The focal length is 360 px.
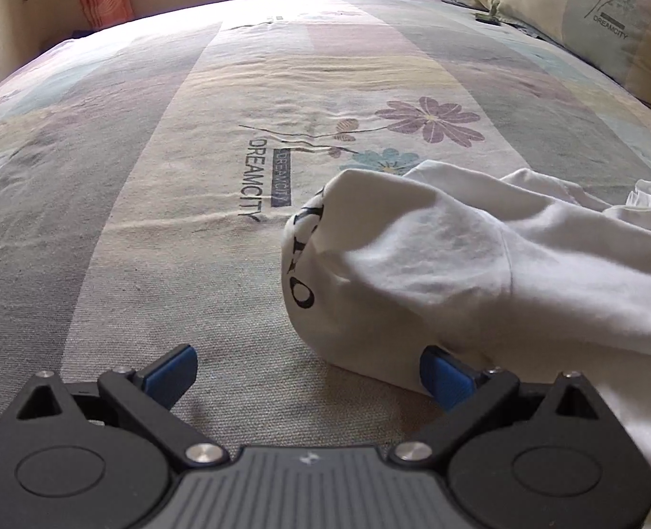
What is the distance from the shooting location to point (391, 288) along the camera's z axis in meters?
0.131

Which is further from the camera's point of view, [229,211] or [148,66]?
[148,66]

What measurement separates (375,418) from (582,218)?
6.52 inches

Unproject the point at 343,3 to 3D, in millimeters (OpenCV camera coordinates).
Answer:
(62, -762, 835)

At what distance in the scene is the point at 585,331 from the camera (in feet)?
0.395

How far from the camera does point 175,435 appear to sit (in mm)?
63

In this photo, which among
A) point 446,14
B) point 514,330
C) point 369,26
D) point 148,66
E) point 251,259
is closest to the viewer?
point 514,330

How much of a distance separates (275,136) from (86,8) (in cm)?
240.2

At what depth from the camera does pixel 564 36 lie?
0.635 meters

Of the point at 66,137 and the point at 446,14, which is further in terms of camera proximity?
the point at 446,14

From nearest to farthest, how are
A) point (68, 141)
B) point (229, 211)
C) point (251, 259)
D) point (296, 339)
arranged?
point (296, 339) → point (251, 259) → point (229, 211) → point (68, 141)

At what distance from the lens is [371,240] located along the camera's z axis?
0.148 metres

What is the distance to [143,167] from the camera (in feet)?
0.844

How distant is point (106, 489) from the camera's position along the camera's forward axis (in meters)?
0.043

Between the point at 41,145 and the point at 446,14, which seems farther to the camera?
the point at 446,14

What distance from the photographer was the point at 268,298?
7.10 inches

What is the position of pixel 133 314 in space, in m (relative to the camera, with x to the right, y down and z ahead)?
(-0.103, 0.027, 0.170)

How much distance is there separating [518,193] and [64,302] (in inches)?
11.27

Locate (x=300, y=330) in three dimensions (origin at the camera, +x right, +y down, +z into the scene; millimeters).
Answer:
(-11, 29, 151)

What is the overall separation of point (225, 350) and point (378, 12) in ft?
2.886

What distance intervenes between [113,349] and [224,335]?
61 millimetres

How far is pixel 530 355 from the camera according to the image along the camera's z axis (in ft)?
0.423

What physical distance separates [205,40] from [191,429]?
663 millimetres
